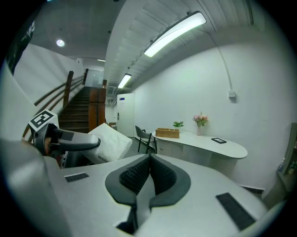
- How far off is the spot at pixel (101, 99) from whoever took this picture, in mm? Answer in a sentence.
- From where the picture was taken, the spot at pixel (101, 99) is about 615 mm away.
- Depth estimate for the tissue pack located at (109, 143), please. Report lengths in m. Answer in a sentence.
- In this image, the depth of the tissue pack located at (109, 143) is roughly 0.144 m.
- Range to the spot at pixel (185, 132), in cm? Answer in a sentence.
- Seen from the camera, the spot at pixel (185, 132) lies at a depth of 112.2 cm.
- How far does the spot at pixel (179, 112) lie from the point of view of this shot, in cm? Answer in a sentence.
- The spot at pixel (179, 112) lies at roughly 132.9 cm from the camera.
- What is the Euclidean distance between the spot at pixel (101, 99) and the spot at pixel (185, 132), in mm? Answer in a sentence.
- Taking depth into account, the spot at pixel (101, 99) and the spot at pixel (185, 132) are 1282 mm apart.
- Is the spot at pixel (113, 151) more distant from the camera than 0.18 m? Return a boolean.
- false
